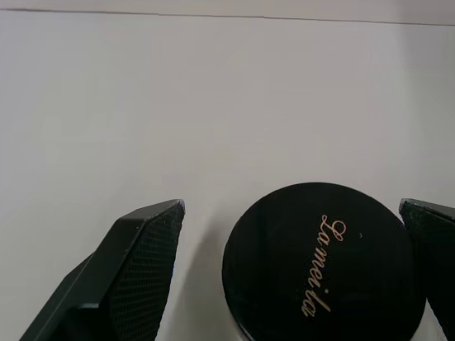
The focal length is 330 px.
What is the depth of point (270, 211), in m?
0.084
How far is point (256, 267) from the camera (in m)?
0.078
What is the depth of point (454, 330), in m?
0.070
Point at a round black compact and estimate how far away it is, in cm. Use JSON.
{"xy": [325, 298], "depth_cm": 7.1}
